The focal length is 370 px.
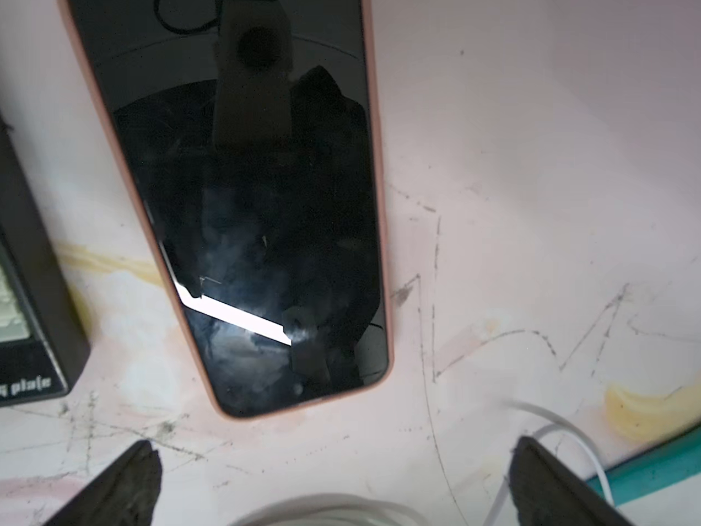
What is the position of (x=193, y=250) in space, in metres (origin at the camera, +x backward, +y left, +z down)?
(-0.109, 0.047, -0.004)

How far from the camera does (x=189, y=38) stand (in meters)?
0.089

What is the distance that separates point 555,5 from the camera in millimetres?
111

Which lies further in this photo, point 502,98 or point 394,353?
point 394,353

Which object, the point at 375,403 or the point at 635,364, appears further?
the point at 635,364

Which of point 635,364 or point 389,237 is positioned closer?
point 389,237

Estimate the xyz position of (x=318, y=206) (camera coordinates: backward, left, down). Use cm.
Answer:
(-11.3, 1.0, -1.6)

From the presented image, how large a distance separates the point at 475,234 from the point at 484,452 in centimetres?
12.7

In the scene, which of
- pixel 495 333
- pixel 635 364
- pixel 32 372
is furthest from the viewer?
pixel 635 364

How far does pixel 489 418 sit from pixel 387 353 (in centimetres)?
8.6

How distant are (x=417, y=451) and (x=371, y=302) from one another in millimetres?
101

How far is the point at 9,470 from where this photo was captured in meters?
0.140

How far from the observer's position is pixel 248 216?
0.109 m

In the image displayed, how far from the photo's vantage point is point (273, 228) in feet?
0.369

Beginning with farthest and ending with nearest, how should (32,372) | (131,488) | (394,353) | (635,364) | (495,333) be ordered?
1. (635,364)
2. (495,333)
3. (394,353)
4. (32,372)
5. (131,488)

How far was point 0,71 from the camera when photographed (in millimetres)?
85

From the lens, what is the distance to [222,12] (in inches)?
3.50

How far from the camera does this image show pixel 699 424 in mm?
248

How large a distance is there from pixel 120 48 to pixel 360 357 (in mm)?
115

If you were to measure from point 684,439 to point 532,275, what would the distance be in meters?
0.187

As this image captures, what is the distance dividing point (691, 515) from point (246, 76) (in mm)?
433

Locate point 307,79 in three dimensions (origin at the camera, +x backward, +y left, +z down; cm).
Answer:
(-10.0, 1.2, -4.7)

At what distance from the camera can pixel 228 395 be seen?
0.447 ft
